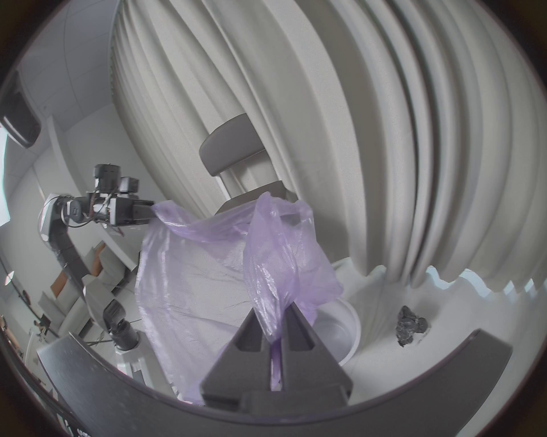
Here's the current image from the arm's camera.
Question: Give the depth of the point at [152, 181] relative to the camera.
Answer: Approximately 221.5 cm

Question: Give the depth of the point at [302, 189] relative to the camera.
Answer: Approximately 49.2 cm

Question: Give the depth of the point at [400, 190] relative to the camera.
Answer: Approximately 28.3 cm

